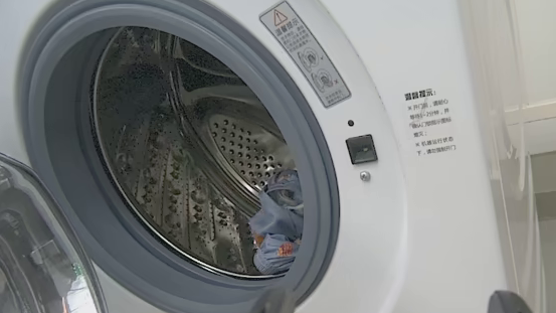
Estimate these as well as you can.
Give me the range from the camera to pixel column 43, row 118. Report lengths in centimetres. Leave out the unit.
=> 52.5
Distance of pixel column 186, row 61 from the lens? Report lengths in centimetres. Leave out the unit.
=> 78.4
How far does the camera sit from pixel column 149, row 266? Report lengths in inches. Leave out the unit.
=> 23.0
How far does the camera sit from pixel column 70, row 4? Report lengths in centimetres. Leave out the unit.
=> 45.9
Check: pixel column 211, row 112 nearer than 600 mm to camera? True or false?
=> False
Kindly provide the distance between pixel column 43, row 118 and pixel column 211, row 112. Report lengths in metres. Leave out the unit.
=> 0.312
